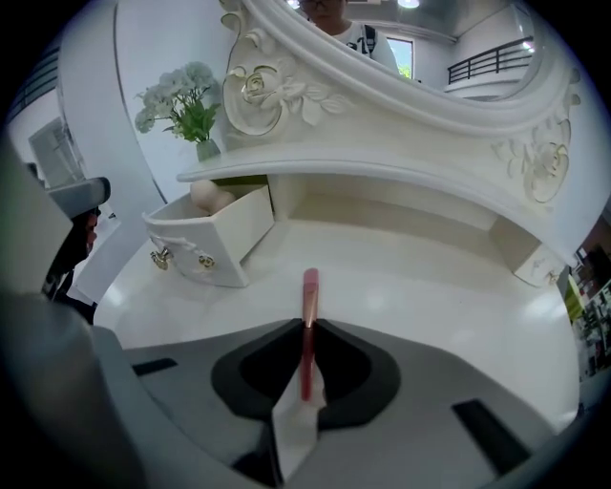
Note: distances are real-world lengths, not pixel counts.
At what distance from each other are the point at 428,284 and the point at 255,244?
0.20m

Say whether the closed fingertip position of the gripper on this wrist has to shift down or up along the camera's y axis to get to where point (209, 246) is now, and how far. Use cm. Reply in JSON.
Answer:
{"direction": "up", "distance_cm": 5.4}

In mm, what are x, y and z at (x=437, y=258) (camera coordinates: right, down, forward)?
(165, 13, 146)

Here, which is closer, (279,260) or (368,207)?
(279,260)

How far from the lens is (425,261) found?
5.71 inches

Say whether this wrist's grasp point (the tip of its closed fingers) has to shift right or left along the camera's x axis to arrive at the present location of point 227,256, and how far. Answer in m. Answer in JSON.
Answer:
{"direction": "left", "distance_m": 0.058}

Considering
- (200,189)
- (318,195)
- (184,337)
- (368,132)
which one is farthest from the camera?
(318,195)

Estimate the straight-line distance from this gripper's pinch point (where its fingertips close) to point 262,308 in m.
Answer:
0.04

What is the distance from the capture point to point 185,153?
323 millimetres

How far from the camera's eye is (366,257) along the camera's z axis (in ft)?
0.51

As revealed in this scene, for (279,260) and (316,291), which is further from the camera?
(279,260)

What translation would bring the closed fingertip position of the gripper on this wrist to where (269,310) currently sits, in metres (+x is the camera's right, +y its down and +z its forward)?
(-0.026, 0.002, 0.011)

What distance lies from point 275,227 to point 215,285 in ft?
0.34

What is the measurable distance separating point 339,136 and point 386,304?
0.741 feet

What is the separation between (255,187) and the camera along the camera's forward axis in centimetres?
16.5

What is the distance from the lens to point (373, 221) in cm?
19.6

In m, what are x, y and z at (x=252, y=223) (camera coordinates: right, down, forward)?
(-0.061, -0.028, 0.153)

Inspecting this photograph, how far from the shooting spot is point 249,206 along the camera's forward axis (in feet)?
0.47

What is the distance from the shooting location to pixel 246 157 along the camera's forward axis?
0.16 m

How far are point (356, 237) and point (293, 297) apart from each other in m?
0.11

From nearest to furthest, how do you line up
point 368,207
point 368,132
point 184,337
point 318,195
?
point 184,337 < point 368,132 < point 368,207 < point 318,195

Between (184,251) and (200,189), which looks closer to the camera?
(184,251)

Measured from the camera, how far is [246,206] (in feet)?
0.46

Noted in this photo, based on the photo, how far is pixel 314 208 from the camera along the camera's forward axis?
0.22 meters

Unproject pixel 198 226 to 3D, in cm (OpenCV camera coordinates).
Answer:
(-7.9, -1.5, 8.9)

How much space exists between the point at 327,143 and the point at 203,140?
9.65 inches

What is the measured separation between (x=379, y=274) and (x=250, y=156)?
20.5 cm
